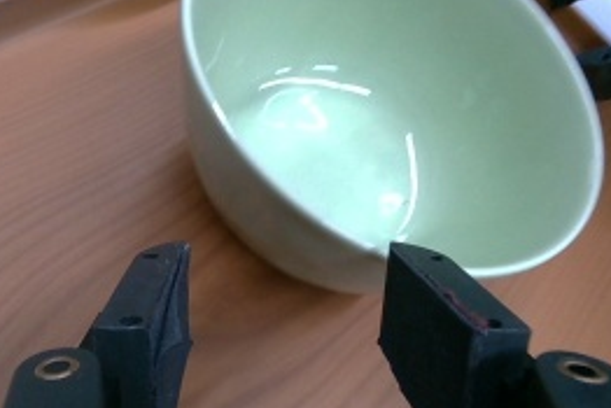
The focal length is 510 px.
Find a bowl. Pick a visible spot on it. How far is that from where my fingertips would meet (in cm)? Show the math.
Where the fingertips would meet: at (281, 292), depth: about 11.4 cm
Bowl: at (392, 117), depth: about 19.6 cm
Ahead = object depth - fingertip depth = 19.6 - 11.4 = 8.2 cm
Right of the fingertips: about 5.0 cm
Down from the fingertips: about -6.2 cm
Total distance = sqrt(ahead^2 + right^2 + down^2) = sqrt(8.2^2 + 5.0^2 + (-6.2)^2) = 11.4 cm
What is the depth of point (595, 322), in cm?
20.9
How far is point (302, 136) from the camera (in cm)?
19.1
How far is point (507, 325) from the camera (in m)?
0.07
